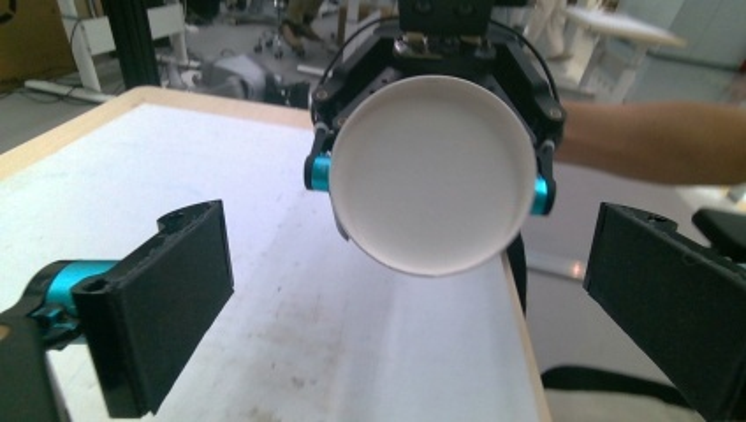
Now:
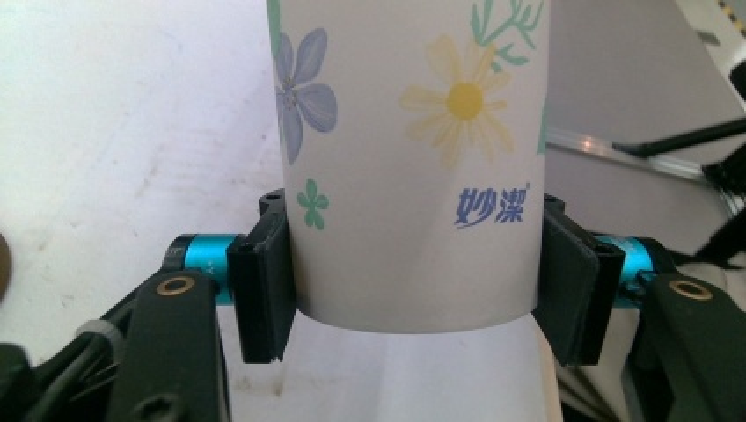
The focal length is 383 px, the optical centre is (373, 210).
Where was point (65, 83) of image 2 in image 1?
[101, 239]
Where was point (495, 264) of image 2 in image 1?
out of view
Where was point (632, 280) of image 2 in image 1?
on the gripper
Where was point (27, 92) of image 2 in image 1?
[65, 248]
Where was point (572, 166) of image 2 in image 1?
[565, 292]
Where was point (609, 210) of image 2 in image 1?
[609, 337]
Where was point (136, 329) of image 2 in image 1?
on the gripper
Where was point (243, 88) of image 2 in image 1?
[261, 241]
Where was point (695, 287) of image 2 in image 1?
on the gripper
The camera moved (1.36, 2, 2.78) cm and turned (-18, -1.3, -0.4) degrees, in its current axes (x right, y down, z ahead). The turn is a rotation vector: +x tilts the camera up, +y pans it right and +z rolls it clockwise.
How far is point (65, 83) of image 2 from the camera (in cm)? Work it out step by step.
Same point in image 1: (101, 239)
Lens distortion: small
Without the rotation = (101, 239) rotated by (18, 1.3, 0.4) degrees = (107, 115)
Shift in x = 107 - 65 = 42 px
Pixels from centre = 107 - 373 = -266 px
Depth = (focal length * move right - pixels from centre * move ahead) / shift = (383 * 1.36 - (-266) * 2.78) / 42 = (520.88 - (-739.48)) / 42 = 1260.36 / 42 = 30.0 cm
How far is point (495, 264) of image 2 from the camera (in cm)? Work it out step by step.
Same point in image 1: out of view, so can't triangulate
Estimated depth: about 7.8 cm
